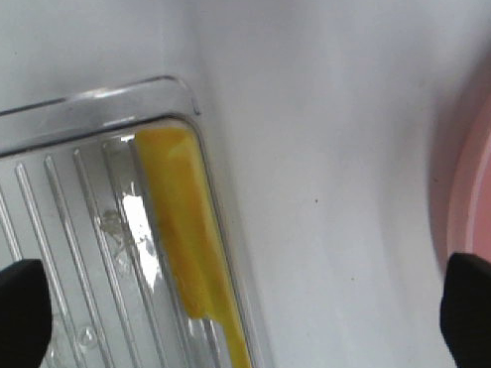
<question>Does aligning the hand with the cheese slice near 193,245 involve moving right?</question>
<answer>Nope.</answer>
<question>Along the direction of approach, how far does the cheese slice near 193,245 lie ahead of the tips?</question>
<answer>Around 72 millimetres.</answer>
